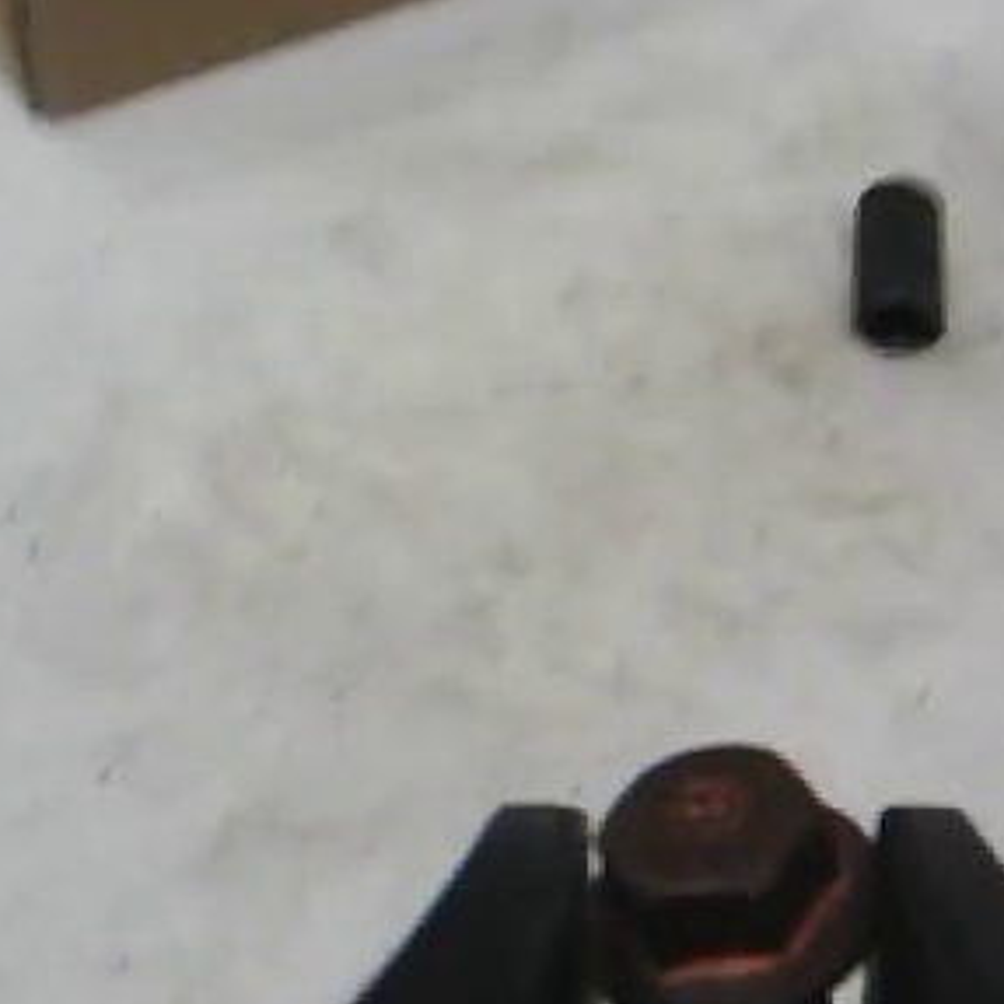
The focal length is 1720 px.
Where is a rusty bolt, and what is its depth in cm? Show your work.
Location: (736, 879)
Opposite edges: (604, 891), (870, 883)
Size in pixels = √((870 - 604)² + (891 - 883)²) = 266 px
True size ≈ 1.7 cm
Distance from the camera = focal length × true size / size in pixels = 1720 × 1.7 / 266 = 11.0 cm
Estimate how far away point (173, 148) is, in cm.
33.0
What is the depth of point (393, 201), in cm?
33.2
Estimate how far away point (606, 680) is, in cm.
27.6
